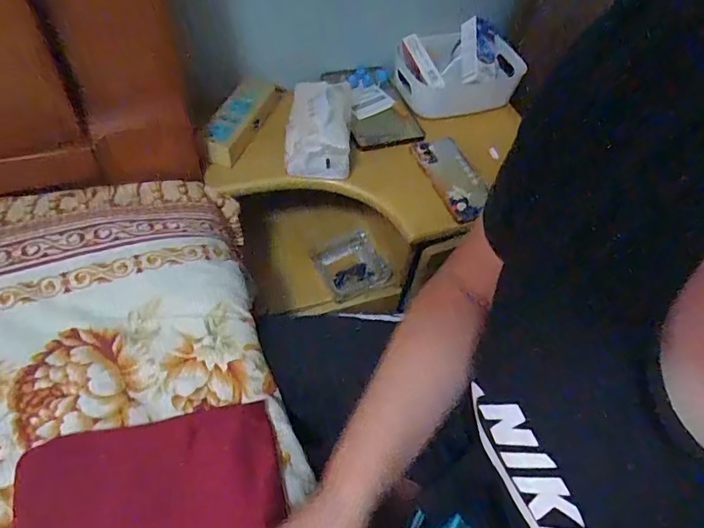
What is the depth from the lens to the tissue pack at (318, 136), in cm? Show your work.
Opposite edges: (320, 81), (320, 179)
Actual size parallel to the image plane ≈ 14.3 cm
Size in the image = 179 − 81 = 98 px
Focal length ≈ 480 px
Distance from the camera = focal length × actual size ÷ size in the image = 480 × 14.3 ÷ 98 = 70.0 cm
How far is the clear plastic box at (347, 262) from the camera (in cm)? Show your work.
Opposite edges: (324, 283), (378, 251)
Actual size parallel to the image plane ≈ 10.4 cm
Size in the image = √((378 − 324)² + (283 − 251)²) = 63 px
Distance from the camera = focal length × actual size ÷ size in the image = 480 × 10.4 ÷ 63 = 79.2 cm
